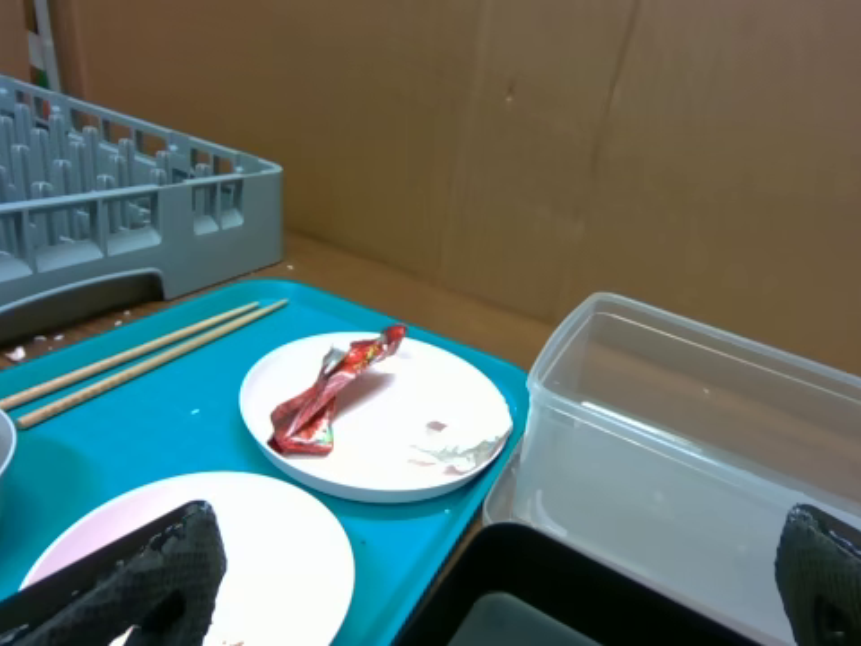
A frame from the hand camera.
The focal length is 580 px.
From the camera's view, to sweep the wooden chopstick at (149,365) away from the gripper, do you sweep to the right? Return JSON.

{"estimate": "no"}

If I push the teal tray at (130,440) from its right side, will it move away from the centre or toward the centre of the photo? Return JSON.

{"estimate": "away from the centre"}

